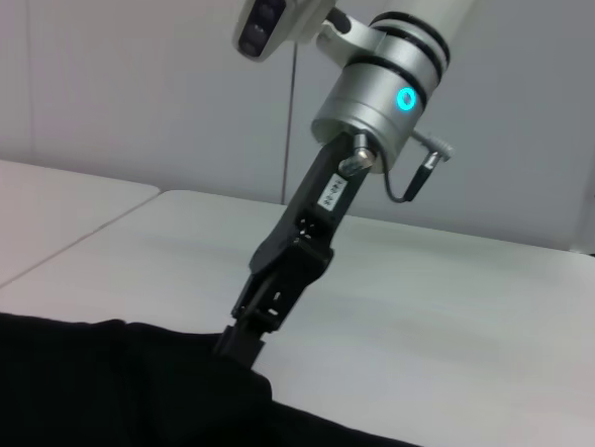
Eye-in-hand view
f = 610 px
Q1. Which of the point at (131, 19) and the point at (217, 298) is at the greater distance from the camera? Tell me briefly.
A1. Farther: the point at (131, 19)

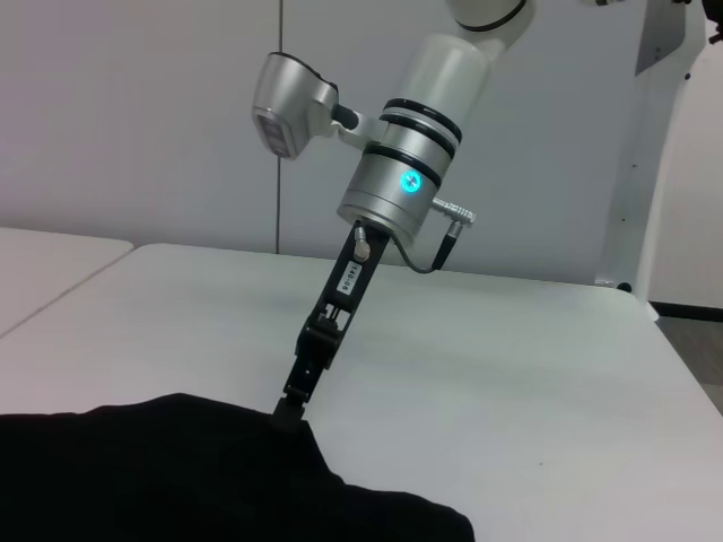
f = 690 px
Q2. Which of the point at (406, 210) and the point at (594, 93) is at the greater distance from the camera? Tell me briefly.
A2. Farther: the point at (594, 93)

